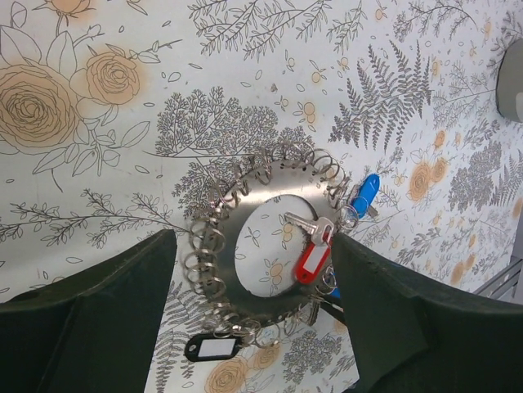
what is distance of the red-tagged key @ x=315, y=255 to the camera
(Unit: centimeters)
approximately 28.7cm
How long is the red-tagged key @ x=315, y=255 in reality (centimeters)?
approximately 3.9cm
